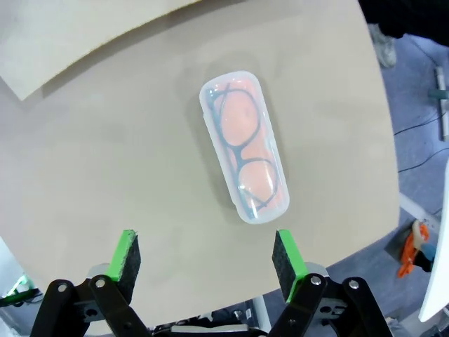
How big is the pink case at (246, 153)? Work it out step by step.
Actual size ~ 17.0 cm
Endpoints: (224, 74), (266, 222)
Size in the image = sqrt((266 - 224)**2 + (222 - 74)**2) = 154 px
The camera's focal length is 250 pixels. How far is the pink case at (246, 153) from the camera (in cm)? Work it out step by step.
Distance from the camera = focal length * actual size / size in the image = 250 * 17.0 / 154 = 27.6 cm
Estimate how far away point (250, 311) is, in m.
1.26
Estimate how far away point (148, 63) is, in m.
0.24
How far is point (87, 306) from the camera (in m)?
0.08
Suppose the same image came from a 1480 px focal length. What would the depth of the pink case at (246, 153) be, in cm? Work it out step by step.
Distance from the camera = focal length * actual size / size in the image = 1480 * 17.0 / 154 = 163.4 cm
